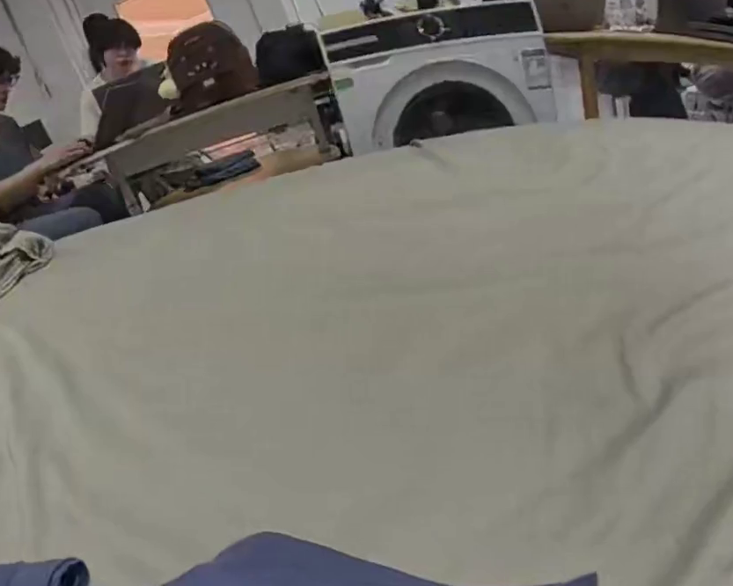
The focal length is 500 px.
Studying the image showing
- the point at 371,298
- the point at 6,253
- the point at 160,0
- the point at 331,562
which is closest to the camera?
the point at 331,562

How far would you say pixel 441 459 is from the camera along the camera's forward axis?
257 mm

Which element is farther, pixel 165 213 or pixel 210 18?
pixel 210 18

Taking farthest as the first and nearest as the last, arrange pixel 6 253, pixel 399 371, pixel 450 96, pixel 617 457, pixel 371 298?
pixel 450 96
pixel 6 253
pixel 371 298
pixel 399 371
pixel 617 457

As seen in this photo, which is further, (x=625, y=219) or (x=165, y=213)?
(x=165, y=213)

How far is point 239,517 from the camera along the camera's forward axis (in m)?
0.238

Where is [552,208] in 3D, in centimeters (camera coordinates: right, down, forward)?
(20.8, -10.0, 54.9)

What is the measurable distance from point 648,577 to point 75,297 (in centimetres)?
72.4

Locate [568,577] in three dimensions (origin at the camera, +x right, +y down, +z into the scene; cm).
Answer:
(9.4, 11.2, 18.4)

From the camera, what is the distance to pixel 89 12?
5.236 meters

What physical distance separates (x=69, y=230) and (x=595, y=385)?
161.7 centimetres

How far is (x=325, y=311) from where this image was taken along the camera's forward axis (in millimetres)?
427

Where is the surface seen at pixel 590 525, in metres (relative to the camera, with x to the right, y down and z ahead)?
(0.109, 0.097, 0.205)

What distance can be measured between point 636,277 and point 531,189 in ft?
0.834

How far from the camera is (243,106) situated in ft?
4.571

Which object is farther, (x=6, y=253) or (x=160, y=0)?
(x=160, y=0)

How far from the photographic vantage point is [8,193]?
140.9 cm

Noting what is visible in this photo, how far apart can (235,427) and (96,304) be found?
0.390 meters

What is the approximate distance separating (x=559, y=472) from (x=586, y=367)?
0.092 meters

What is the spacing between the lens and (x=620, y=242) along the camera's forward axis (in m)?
0.453

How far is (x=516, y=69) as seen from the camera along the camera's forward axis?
4.221 ft

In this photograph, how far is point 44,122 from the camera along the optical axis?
5069mm

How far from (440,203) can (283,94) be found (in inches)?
37.11
